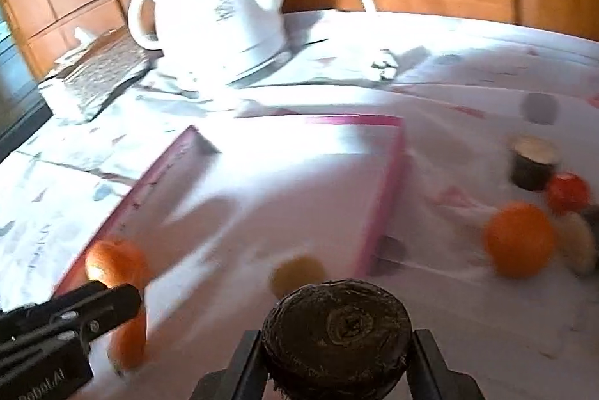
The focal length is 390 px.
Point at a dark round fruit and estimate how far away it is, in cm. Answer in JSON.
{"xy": [335, 340], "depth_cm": 10.4}
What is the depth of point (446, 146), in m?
0.27
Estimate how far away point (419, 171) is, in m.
0.26
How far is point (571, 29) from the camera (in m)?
0.34
